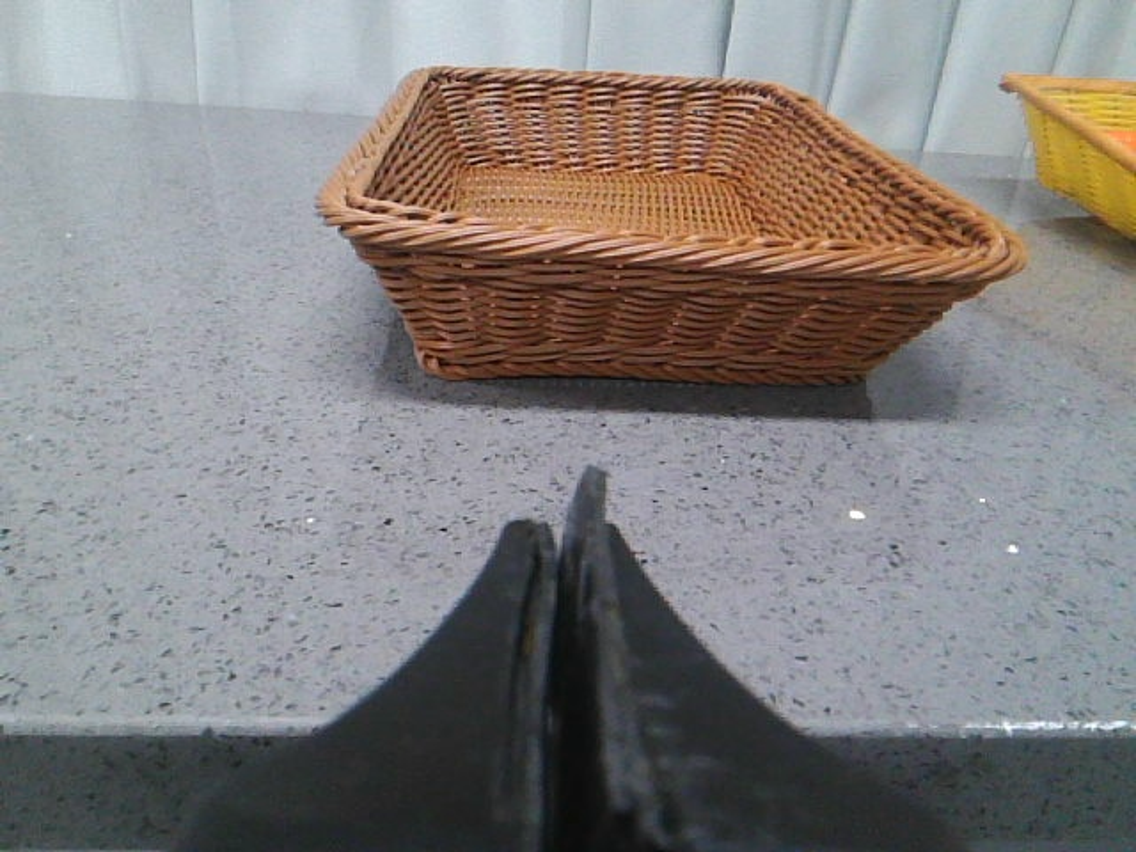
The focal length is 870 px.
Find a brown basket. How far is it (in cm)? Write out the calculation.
Location: (657, 302)
Edge pixels: (325, 222), (1008, 230)
Span in the image = sqrt((1008 - 325)^2 + (230 - 222)^2) = 683 px
Physical span: about 23.2 cm
Distance from the camera = focal length * physical span / span in the image = 870 * 23.2 / 683 = 29.6 cm
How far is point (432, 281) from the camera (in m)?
0.282
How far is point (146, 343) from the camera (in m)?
0.331
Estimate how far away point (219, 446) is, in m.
0.271
